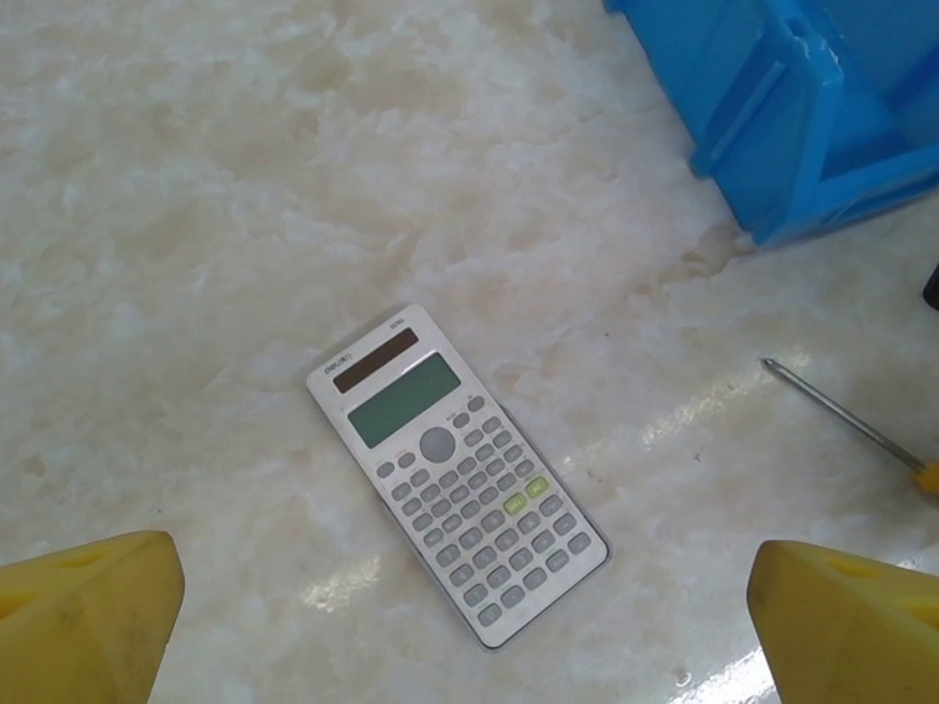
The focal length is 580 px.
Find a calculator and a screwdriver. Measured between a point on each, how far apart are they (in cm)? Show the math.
Calculator: at (487, 514), depth ≈ 29.2 cm
Screwdriver: at (925, 470), depth ≈ 30.2 cm
Difference across the image ≈ 23.3 cm
Depth difference = 30.2 - 29.2 = 1.0 cm
Distance = √(difference across the image² + depth difference²) = √(23.3² + 1.0²) = 23.3 cm
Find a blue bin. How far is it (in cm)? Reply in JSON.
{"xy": [807, 99], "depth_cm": 25.3}
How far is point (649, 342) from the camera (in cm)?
33.0
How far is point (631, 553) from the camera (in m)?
0.299
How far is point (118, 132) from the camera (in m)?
0.370
